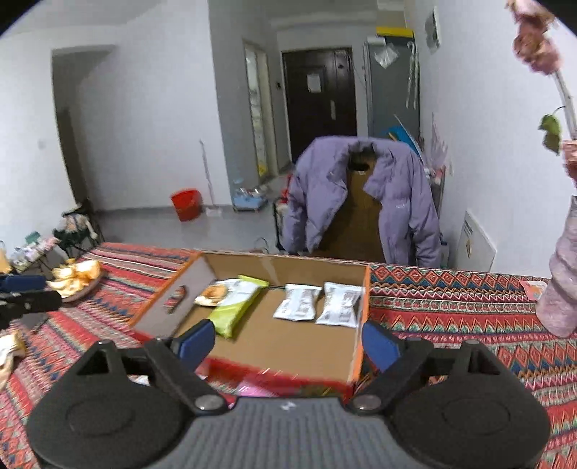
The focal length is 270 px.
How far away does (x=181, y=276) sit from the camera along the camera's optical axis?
460 millimetres

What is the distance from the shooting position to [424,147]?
210.8cm

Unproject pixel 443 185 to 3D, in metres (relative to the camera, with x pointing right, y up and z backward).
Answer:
(1.045, 0.510, -1.571)

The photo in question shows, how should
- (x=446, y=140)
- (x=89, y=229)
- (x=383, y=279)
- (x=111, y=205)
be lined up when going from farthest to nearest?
(x=111, y=205) > (x=89, y=229) > (x=446, y=140) > (x=383, y=279)

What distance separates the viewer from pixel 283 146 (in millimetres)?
4239

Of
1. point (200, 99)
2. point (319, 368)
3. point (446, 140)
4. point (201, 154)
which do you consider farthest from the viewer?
point (201, 154)

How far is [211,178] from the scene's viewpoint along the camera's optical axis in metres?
2.743

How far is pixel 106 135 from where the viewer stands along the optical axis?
2705 millimetres

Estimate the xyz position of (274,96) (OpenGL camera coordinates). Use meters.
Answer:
(-0.249, 2.595, -3.665)

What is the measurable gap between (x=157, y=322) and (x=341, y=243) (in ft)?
3.042

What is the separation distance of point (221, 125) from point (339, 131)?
2410 mm

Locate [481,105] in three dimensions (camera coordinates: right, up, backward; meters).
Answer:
(0.859, 0.697, -0.818)

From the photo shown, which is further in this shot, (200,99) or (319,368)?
(200,99)

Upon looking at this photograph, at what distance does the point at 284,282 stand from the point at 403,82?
2646 mm

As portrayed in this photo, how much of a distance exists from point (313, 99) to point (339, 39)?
3.879ft

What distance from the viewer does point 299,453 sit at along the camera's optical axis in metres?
0.041

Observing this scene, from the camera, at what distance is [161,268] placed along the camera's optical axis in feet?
1.969

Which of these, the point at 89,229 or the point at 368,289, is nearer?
the point at 368,289

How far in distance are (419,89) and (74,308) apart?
117.35 inches

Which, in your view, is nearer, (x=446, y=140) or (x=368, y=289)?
(x=368, y=289)

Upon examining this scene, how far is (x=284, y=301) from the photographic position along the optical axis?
44.9 cm

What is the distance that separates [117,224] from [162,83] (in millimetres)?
1902

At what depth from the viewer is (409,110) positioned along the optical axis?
220.3 centimetres
